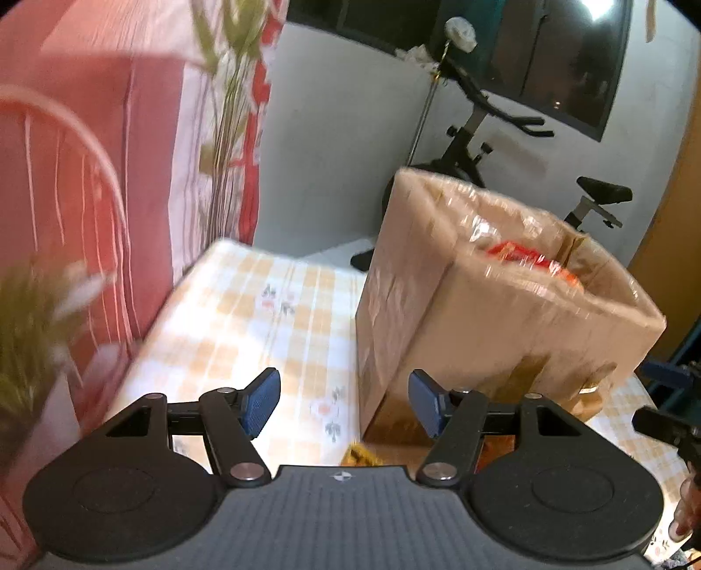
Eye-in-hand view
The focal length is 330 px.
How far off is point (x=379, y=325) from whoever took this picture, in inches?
It's 12.0 inches away.
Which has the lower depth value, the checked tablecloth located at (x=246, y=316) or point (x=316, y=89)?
The checked tablecloth located at (x=246, y=316) sits closer.
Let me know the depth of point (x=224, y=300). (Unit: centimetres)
Estimated at 42.5 centimetres.
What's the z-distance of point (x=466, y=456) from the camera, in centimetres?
I'd estimate 6.4 centimetres.
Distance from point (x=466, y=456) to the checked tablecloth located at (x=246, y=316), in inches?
Straight line: 14.9 inches.
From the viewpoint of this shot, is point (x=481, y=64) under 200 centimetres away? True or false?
True
